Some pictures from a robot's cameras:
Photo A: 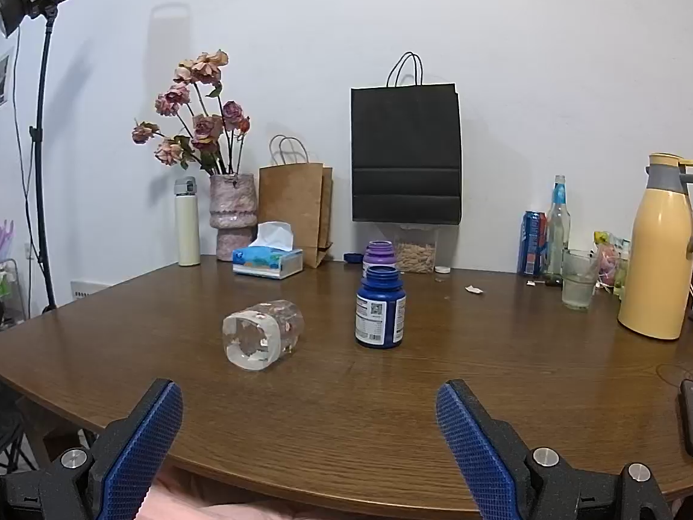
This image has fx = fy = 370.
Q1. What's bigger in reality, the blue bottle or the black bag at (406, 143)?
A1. the black bag

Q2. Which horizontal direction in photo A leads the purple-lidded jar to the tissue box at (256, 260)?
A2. left

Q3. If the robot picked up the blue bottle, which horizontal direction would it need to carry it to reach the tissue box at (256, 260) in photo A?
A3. left

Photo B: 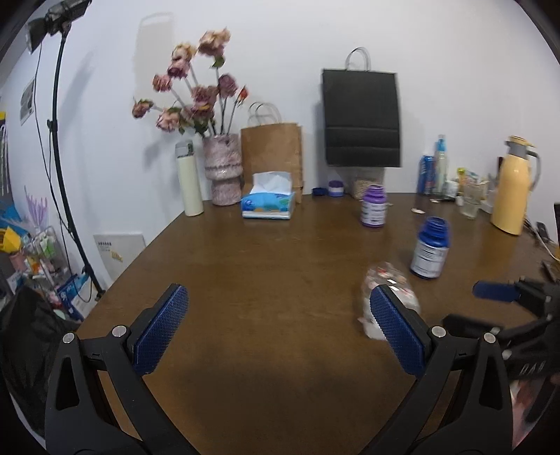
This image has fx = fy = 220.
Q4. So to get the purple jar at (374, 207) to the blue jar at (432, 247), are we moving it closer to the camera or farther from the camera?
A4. closer

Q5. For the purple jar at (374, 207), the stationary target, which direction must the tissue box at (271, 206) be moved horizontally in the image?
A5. right

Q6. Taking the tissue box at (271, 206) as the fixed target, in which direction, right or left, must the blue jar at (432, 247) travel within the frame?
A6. left

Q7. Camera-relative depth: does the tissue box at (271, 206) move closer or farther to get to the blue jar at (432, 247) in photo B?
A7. closer

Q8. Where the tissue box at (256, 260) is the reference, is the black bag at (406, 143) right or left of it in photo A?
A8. right

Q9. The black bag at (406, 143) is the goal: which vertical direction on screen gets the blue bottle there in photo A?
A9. up

